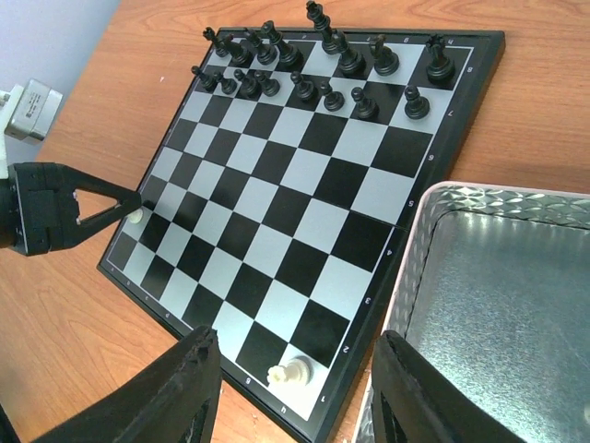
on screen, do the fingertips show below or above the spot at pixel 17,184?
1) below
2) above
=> 1
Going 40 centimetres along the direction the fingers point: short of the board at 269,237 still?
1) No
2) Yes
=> 1
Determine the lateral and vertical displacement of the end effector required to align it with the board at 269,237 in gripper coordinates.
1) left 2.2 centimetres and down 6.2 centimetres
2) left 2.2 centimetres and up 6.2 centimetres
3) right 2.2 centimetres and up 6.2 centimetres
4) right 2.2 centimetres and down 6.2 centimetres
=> 1
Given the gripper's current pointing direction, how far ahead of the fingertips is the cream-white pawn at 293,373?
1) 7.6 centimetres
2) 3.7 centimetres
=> 1
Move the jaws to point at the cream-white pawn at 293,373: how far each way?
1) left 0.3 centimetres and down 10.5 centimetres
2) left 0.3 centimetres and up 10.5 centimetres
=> 1
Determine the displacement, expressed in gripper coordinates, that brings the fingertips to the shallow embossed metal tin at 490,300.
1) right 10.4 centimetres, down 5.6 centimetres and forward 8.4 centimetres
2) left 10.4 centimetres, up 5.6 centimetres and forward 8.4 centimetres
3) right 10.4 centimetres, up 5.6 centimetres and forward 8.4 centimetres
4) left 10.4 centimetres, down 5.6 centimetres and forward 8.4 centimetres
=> 1
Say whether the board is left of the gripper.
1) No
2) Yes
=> 2
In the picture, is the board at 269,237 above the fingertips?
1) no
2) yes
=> 2
